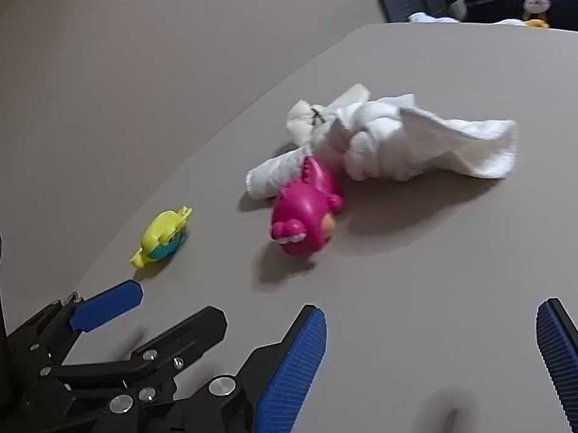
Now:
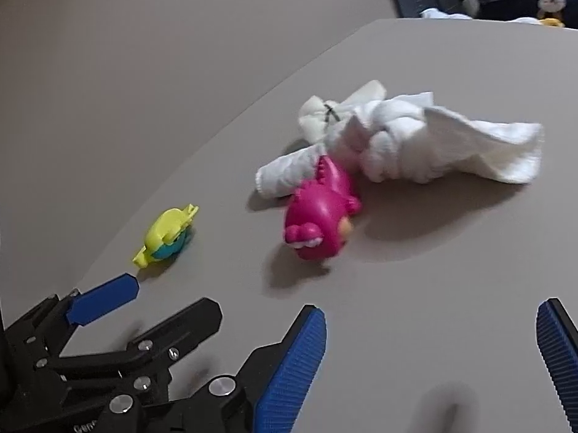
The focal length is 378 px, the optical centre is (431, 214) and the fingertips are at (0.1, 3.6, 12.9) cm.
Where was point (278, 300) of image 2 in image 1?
[268, 295]
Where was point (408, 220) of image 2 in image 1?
[389, 215]
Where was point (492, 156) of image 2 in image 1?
[465, 153]
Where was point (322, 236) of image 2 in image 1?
[306, 231]
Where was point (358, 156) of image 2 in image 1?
[341, 156]
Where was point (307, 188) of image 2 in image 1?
[292, 187]
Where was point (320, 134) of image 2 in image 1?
[307, 137]
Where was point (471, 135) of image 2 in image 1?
[443, 132]
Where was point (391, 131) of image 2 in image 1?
[371, 131]
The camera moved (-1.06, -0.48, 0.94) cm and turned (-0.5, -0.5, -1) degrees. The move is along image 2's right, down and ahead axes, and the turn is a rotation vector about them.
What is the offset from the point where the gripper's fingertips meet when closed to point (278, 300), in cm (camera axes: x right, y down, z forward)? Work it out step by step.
Same point in image 1: (268, 295)
Lens distortion: large, but it has little effect on this depth
Corrected for the turn = (268, 295) rotated by (0.5, 0.5, 1) degrees = (271, 288)
Shift in y = 288 - 300 = -12 px
Pixels from centre = 288 - 214 = 74 px
Depth = (focal length * move down - pixels from centre * move ahead) / shift = (378 * (-0.48) - 74 * 0.94) / (-12) = (-181.44 - 69.56) / (-12) = -251 / (-12) = 20.9 cm
Right of the camera ~ -9.2 cm
Down from the camera ~ 5.2 cm
Offset = (right, down, depth) - fingertips = (-9.2, 5.2, 20.9) - (0.1, 3.6, 12.9) = (-9.3, 1.6, 8.0) cm
Would the fingertips close on that exact spot? no
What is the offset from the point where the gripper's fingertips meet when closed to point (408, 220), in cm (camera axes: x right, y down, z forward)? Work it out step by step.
Same point in image 1: (389, 215)
Lens distortion: small
Corrected for the turn = (389, 215) rotated by (0.5, 0.5, 1) degrees = (392, 211)
Shift in x = 392 - 408 = -16 px
Pixels from centre = 392 - 431 = -39 px
Depth = (focal length * move right - pixels from centre * move ahead) / shift = (378 * (-1.06) - (-39) * 0.94) / (-16) = (-400.68 - (-36.66)) / (-16) = -364.02 / (-16) = 22.8 cm
Right of the camera = (x - centre x) * depth / focal length = (408 - 431) * 22.8 / 378 = -1.4 cm
Down from the camera = (y - centre y) * depth / focal length = (220 - 214) * 22.8 / 378 = 0.4 cm
Offset = (right, down, depth) - fingertips = (-1.4, 0.4, 22.8) - (0.1, 3.6, 12.9) = (-1.5, -3.2, 9.9) cm
Would the fingertips close on that exact spot? no
